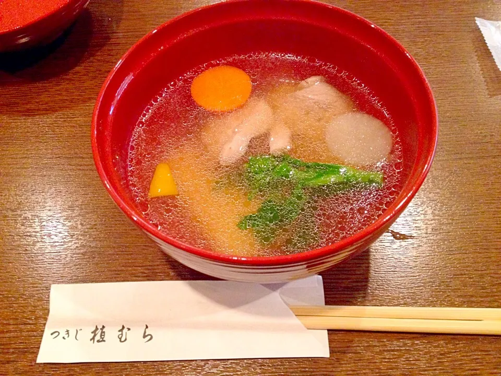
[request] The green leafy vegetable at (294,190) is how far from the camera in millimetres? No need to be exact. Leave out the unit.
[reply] 200
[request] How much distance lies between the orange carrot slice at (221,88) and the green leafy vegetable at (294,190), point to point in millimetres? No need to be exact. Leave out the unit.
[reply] 60
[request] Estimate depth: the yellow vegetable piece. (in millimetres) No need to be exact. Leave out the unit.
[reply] 204
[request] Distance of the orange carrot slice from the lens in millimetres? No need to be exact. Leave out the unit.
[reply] 232
